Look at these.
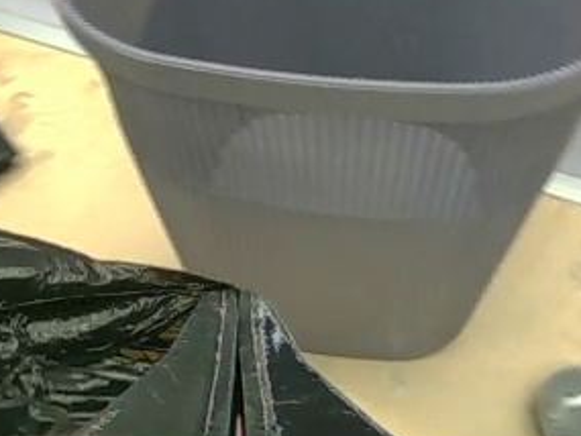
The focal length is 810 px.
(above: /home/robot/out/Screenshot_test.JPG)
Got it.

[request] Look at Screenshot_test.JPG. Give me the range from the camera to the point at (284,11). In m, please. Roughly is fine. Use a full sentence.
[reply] The point at (284,11) lies at roughly 0.54 metres from the camera.
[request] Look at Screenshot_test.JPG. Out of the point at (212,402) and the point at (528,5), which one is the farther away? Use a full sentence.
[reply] Comparing how far the point at (212,402) and the point at (528,5) are from the camera, the farther is the point at (528,5).
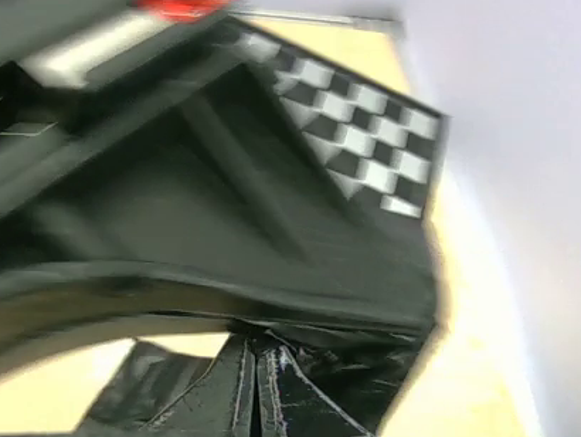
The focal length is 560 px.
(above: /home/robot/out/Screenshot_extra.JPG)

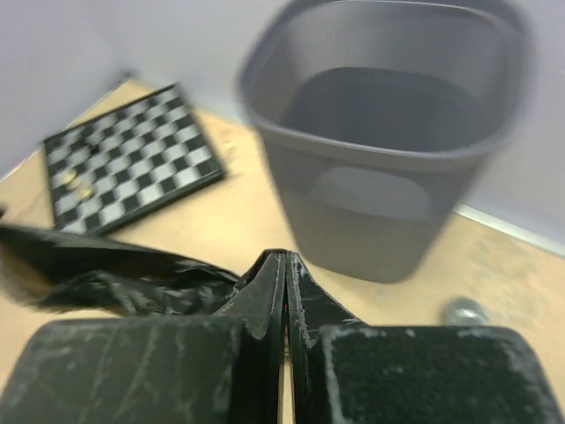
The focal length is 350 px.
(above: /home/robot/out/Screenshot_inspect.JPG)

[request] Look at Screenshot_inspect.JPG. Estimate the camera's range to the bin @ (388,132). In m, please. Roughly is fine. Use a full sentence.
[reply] The depth of the bin @ (388,132) is 0.52 metres.
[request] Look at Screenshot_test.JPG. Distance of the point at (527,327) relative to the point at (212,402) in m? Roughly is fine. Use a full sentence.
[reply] In the real scene, the point at (212,402) and the point at (527,327) are separated by 0.49 metres, point to point.
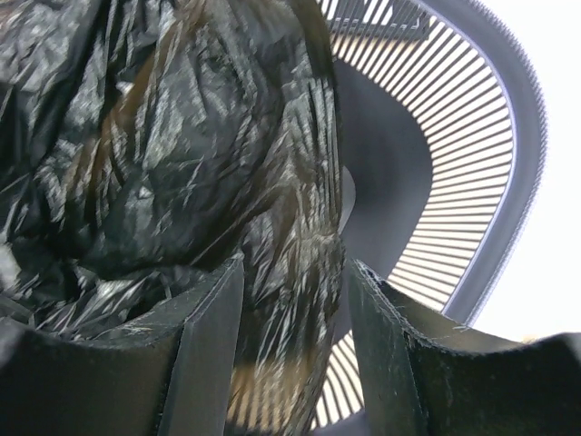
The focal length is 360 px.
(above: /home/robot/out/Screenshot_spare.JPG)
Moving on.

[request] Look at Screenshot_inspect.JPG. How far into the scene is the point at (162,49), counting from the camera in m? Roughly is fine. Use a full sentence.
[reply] The camera sees the point at (162,49) at a depth of 0.74 metres.
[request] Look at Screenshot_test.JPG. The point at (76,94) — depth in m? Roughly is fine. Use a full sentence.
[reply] The point at (76,94) is at a depth of 0.67 metres.
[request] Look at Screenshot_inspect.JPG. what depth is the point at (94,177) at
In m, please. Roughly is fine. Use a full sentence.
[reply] The photo places the point at (94,177) at a depth of 0.66 metres.
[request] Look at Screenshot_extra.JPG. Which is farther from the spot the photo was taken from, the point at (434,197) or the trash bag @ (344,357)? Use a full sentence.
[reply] Of the point at (434,197) and the trash bag @ (344,357), the more remote from the camera is the point at (434,197).
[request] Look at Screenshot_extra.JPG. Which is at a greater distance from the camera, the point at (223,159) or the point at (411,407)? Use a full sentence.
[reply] Between the point at (411,407) and the point at (223,159), the one that lies farther from the camera is the point at (411,407).
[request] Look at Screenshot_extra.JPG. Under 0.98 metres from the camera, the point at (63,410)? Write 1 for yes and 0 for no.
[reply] 1
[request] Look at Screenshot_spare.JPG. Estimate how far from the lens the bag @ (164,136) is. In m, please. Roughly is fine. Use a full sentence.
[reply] The bag @ (164,136) sits 0.15 metres from the camera.
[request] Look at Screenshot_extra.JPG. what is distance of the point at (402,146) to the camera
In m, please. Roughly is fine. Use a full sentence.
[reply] The point at (402,146) has a depth from the camera of 0.67 metres.
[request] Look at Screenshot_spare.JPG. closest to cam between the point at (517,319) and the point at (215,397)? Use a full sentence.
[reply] From the camera's viewpoint, the closer of the point at (517,319) and the point at (215,397) is the point at (215,397).
